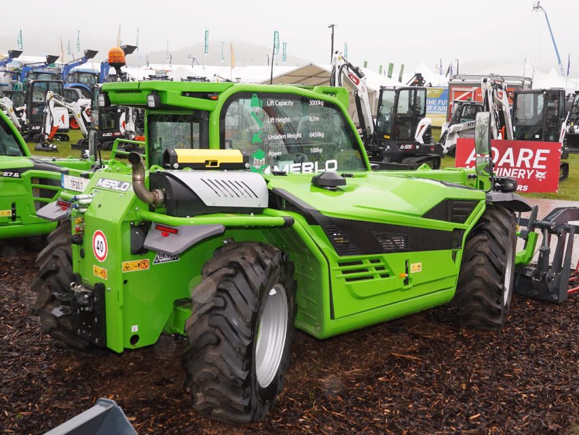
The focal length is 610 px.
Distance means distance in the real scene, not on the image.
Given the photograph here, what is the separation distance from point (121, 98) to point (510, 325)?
3.79 meters

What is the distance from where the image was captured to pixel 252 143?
13.9 ft

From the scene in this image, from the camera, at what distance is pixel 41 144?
20226 mm

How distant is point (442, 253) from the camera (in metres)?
4.68

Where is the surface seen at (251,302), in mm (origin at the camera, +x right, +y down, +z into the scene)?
(-204, 454, 3261)

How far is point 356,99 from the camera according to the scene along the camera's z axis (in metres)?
9.34

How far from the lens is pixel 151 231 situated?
11.1ft

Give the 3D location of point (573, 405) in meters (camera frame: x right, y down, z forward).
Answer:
(1.86, 1.23, 3.92)

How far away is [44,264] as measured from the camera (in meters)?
4.07

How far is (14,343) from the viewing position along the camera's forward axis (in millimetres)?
4702

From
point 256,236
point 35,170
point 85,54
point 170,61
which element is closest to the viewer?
point 256,236

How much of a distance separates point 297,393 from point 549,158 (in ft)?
31.2

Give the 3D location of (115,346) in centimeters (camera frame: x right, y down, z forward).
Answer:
(-99, 74, 348)

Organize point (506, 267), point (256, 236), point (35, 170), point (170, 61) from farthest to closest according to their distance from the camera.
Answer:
point (170, 61)
point (35, 170)
point (506, 267)
point (256, 236)

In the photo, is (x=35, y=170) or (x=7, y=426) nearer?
(x=7, y=426)

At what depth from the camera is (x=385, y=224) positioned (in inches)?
163

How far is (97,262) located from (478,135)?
151 inches

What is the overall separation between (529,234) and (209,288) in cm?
405

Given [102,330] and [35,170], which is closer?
[102,330]

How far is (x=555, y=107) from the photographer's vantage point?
1915 cm

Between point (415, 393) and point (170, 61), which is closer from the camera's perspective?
point (415, 393)

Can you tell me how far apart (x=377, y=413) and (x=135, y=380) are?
160 centimetres

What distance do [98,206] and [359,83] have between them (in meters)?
8.10
